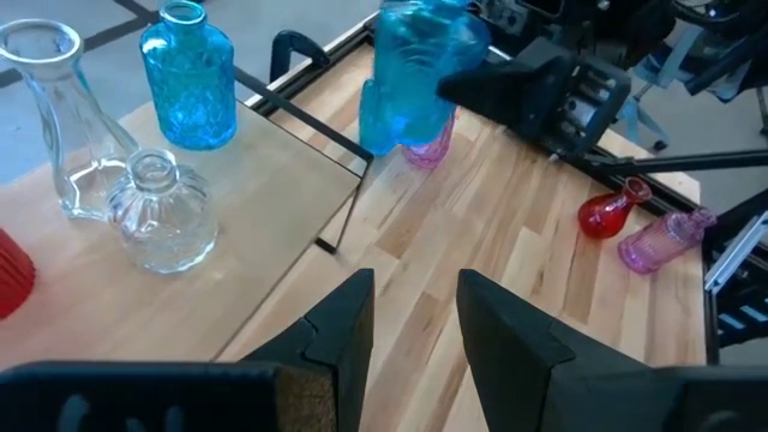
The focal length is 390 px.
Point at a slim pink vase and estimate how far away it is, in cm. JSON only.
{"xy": [673, 234], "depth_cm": 55.6}
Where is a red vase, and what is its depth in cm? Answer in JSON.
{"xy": [604, 211], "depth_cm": 60.0}
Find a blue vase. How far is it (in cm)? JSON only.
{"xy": [187, 49], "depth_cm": 27.7}
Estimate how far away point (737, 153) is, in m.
0.587
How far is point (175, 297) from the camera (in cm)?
26.5
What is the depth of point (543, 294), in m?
0.537
